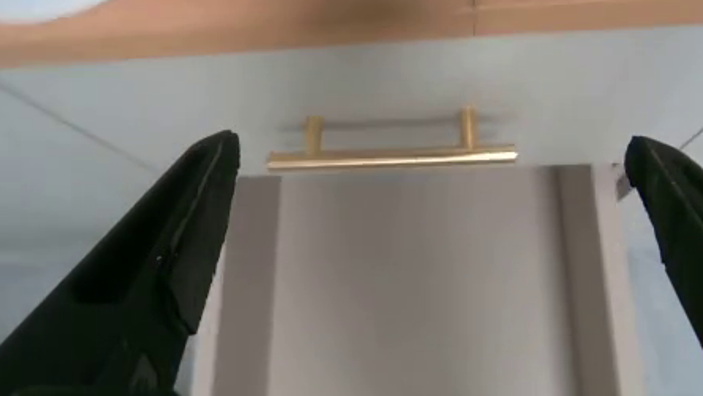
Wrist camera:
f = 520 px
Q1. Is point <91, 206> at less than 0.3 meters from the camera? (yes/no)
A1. No

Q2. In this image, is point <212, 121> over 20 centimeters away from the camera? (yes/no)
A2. Yes

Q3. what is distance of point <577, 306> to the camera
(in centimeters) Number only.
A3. 52.6

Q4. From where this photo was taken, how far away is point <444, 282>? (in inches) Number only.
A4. 22.5

